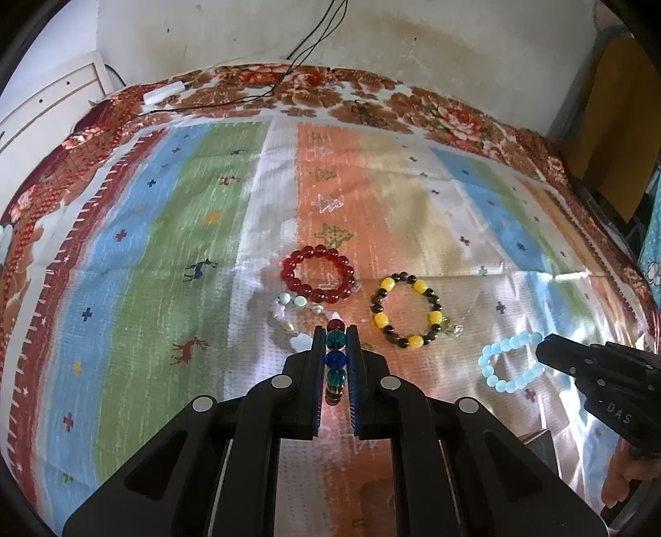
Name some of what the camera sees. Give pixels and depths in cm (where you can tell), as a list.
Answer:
- red bracelet (317,274)
- light blue bracelet (512,366)
- striped cloth (165,248): 23.5 cm

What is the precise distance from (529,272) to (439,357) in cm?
23.2

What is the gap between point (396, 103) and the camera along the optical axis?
662 mm

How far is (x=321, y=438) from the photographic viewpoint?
159mm

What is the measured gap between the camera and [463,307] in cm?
25.8

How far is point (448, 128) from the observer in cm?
66.8

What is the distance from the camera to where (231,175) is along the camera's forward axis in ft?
1.088

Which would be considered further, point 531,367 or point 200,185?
point 200,185

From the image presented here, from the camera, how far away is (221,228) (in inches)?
10.49

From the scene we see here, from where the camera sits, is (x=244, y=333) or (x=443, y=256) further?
(x=443, y=256)

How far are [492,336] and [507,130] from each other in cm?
98.2

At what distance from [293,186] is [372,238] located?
135 mm

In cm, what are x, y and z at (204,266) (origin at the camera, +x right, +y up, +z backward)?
(-13.1, 0.7, -23.1)

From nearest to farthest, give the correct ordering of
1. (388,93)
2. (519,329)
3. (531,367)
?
(531,367) < (519,329) < (388,93)

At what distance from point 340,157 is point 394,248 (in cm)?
21.6

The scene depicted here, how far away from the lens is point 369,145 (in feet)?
1.521

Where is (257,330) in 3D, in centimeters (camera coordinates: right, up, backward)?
(-6.5, -4.9, -20.6)

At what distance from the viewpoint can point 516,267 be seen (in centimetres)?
31.4
